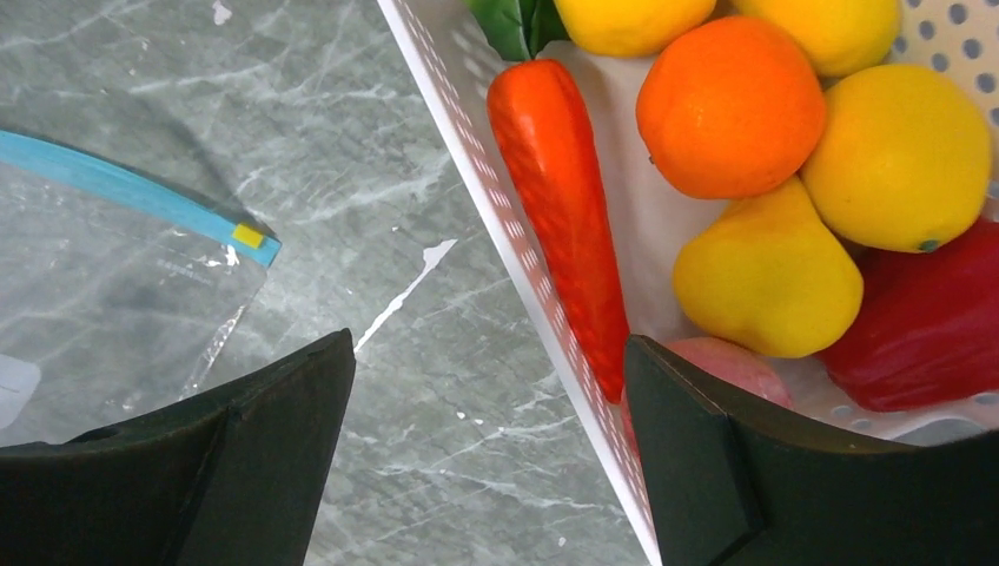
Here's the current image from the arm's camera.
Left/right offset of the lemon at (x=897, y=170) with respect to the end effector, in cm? 15.6 centimetres to the right.
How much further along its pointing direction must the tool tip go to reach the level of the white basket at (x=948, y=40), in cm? 12.8 centimetres.
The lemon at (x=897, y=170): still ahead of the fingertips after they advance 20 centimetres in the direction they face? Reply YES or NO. NO.
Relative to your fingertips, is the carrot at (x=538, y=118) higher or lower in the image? Higher.
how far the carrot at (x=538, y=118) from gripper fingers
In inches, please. 4.6 inches.
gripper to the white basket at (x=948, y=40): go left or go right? Right.
